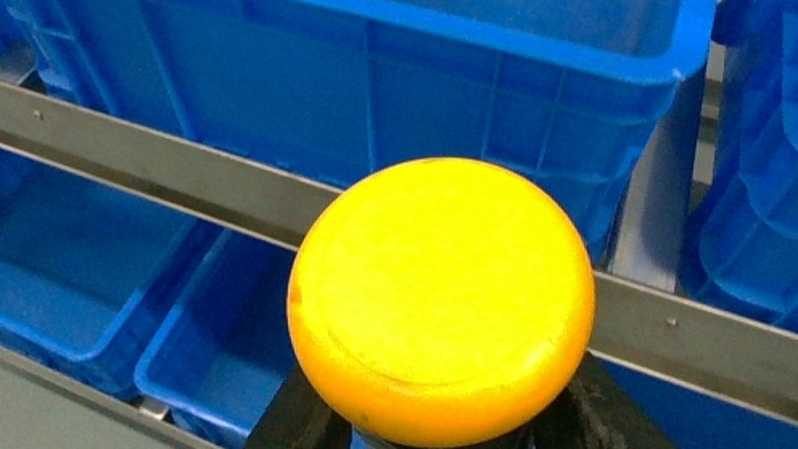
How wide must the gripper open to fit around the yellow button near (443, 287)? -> 35 mm
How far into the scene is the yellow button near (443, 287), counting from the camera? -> 72 mm
